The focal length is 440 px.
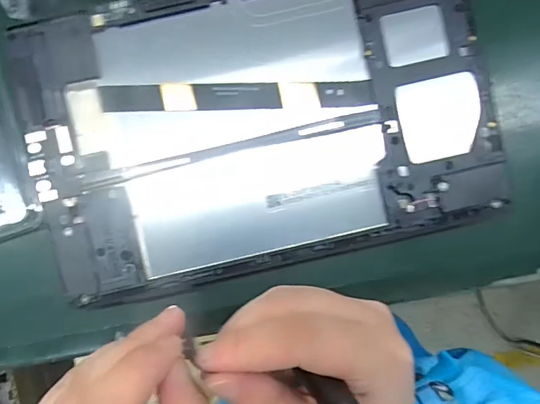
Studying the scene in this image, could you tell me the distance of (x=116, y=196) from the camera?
224 millimetres

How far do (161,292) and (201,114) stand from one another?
97mm

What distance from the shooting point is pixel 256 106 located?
0.780ft

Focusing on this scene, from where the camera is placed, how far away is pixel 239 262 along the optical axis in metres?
0.233

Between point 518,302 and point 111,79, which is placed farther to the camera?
point 518,302

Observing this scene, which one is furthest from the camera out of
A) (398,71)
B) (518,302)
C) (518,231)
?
(518,302)

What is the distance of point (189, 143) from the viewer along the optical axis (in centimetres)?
23.1

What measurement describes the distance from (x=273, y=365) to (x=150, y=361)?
42 mm

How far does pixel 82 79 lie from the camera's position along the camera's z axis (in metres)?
0.225

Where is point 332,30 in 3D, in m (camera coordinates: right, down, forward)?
(0.031, -0.089, 0.245)

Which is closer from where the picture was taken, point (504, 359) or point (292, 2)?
point (292, 2)

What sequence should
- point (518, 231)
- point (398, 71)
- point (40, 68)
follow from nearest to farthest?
point (40, 68) < point (398, 71) < point (518, 231)

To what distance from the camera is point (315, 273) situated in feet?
0.833

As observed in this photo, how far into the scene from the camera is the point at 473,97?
25.1cm

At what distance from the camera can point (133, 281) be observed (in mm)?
222

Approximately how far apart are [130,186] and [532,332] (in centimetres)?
102.1

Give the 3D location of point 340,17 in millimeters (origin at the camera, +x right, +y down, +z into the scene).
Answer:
(35, -96, 246)

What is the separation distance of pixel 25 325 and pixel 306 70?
0.238m

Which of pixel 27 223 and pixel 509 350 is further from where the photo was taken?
pixel 509 350

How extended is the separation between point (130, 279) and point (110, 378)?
0.091 meters

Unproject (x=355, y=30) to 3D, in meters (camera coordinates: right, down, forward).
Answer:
(0.043, -0.089, 0.246)

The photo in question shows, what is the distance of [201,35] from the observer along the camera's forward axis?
236mm

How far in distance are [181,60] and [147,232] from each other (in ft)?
0.304
